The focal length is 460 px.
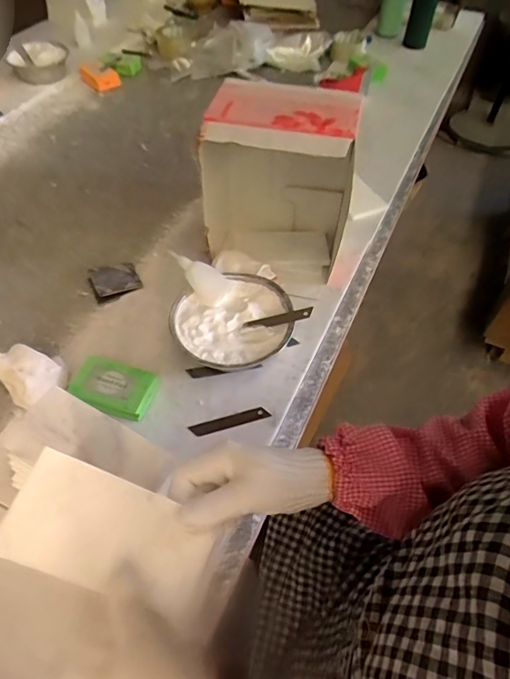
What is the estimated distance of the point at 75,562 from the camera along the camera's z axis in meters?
0.32

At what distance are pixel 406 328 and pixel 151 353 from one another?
146.1cm

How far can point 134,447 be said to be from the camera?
1.449 feet

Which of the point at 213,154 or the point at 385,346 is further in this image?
the point at 385,346

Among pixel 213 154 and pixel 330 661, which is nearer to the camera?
pixel 330 661

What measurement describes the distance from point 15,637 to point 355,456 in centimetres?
35.9

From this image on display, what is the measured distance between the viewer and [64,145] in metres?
1.00

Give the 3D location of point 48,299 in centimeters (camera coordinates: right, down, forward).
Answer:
(-32.3, -6.3, 72.3)

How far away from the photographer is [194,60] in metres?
1.25

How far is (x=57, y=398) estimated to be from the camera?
472 millimetres

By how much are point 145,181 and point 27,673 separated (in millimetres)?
792

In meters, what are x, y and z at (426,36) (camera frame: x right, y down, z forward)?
(0.669, -1.186, 1.806)

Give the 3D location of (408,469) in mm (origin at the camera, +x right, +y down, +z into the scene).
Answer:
(132, 112, 396)

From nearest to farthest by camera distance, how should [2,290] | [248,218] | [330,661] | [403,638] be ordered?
[403,638] → [330,661] → [2,290] → [248,218]

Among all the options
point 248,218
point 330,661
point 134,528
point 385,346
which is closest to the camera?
point 134,528

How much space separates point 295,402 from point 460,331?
4.656ft

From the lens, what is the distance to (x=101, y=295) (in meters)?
0.70

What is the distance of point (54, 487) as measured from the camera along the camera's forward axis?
33.1 cm

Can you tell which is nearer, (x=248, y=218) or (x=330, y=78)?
(x=248, y=218)

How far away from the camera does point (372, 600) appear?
34.7 centimetres

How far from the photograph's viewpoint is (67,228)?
835mm

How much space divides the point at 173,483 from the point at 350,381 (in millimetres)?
1368

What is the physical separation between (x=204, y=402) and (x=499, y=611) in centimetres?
42.3
